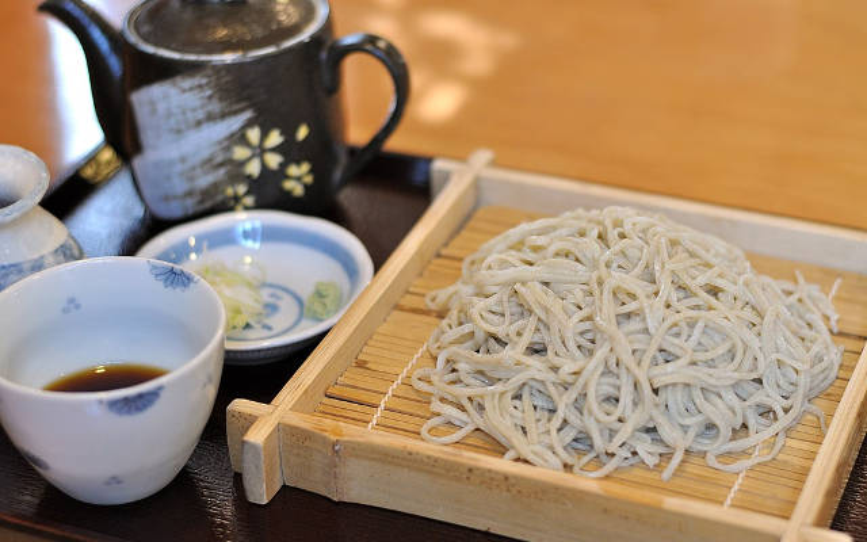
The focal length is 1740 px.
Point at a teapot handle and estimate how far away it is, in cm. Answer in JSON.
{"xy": [396, 75], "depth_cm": 76.1}
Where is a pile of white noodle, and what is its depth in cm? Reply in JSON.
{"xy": [623, 346], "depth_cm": 63.2}
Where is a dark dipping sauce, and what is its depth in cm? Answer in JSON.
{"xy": [106, 377], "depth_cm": 63.9}
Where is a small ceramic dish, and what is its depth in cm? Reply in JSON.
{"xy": [281, 267], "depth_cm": 74.3}
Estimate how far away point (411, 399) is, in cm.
65.9
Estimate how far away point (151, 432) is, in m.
0.591
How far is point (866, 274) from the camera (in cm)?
73.8
